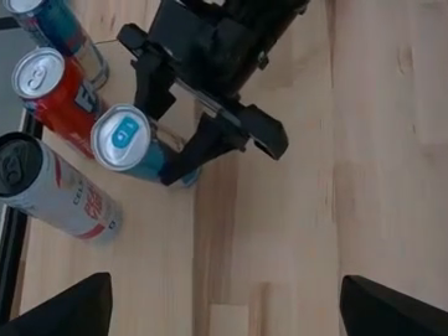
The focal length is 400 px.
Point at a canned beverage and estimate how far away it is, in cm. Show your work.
Position in the image: (27, 175)
Edges: (38, 218), (66, 161)
Size in pixels = sqrt((66 - 38)**2 + (218 - 161)**2) = 64 px
Actual size ~ 5.3 cm
Distance = focal length * actual size / size in pixels = 400 * 5.3 / 64 = 33.1 cm
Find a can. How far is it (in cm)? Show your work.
Position in the image: (61, 98)
Edges: (43, 122), (84, 78)
Size in pixels = sqrt((84 - 43)**2 + (122 - 78)**2) = 60 px
Actual size ~ 5.9 cm
Distance = focal length * actual size / size in pixels = 400 * 5.9 / 60 = 39.3 cm
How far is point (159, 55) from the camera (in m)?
0.348
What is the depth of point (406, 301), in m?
0.089
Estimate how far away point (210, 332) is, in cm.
43.7
